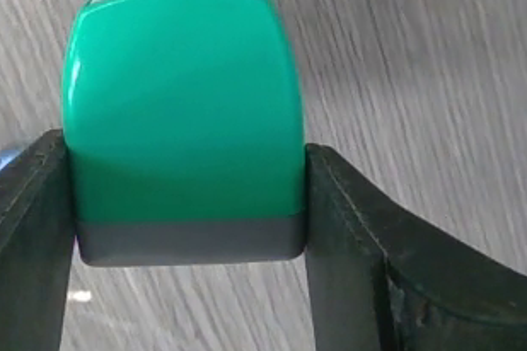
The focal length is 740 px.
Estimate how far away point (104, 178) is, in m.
0.132
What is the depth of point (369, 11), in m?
0.186
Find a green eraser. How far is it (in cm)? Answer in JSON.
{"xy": [181, 77], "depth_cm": 12.9}
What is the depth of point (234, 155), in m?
0.130
